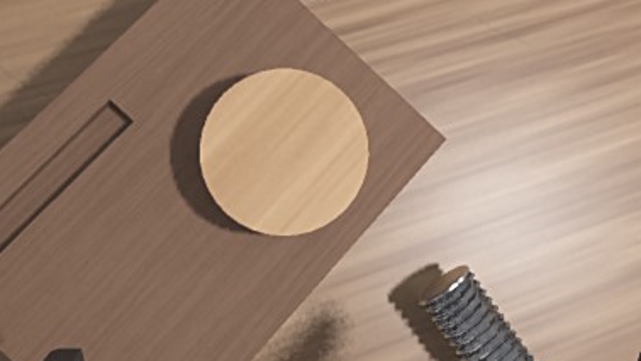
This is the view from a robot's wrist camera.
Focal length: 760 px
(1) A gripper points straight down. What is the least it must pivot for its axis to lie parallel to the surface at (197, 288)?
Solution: Around 90 deg
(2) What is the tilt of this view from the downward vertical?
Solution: Around 6 deg
